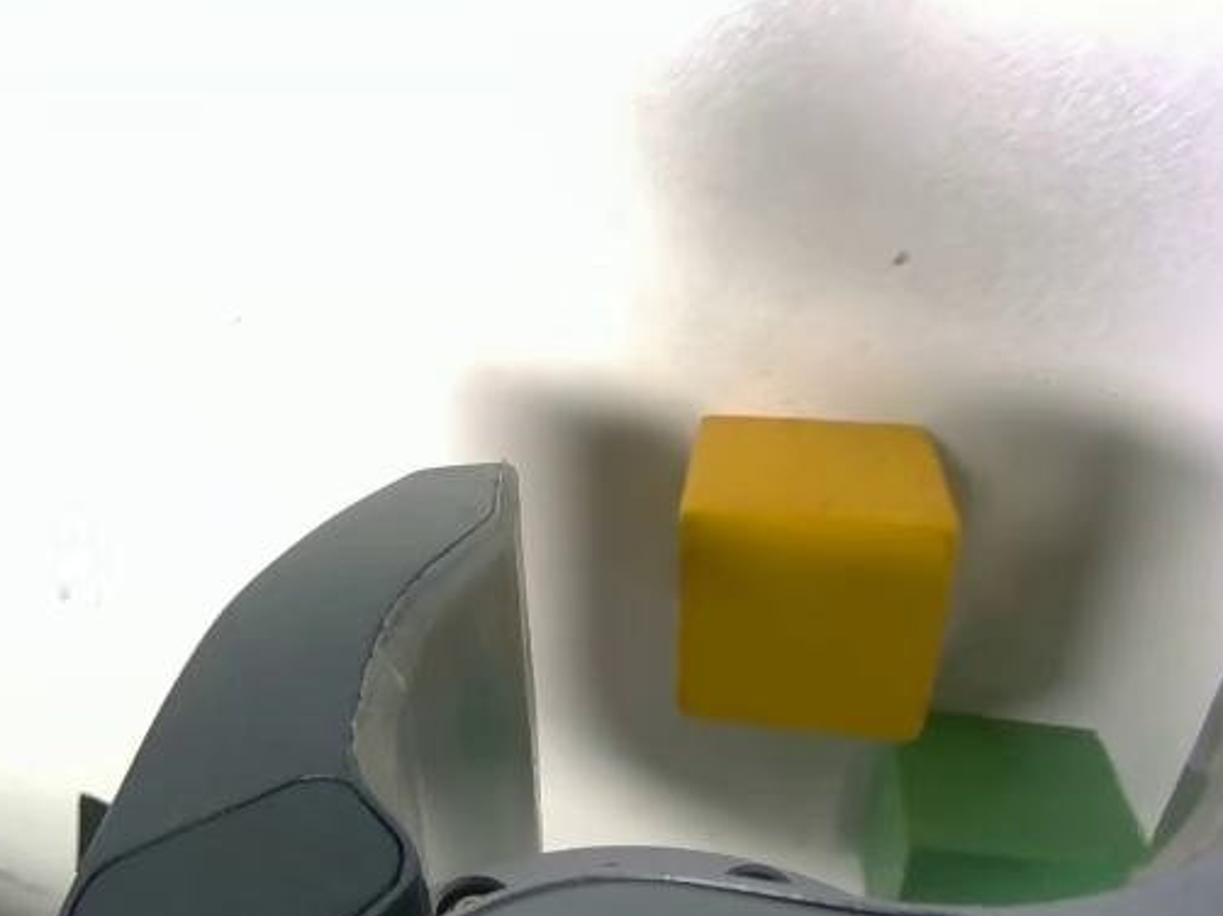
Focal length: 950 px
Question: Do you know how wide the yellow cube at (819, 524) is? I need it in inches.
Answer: 1.6 inches.

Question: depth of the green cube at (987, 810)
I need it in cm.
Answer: 17.2 centimetres.

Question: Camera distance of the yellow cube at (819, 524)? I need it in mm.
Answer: 141 millimetres.

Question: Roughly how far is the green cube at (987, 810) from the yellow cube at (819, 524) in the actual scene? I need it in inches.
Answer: 2.9 inches.

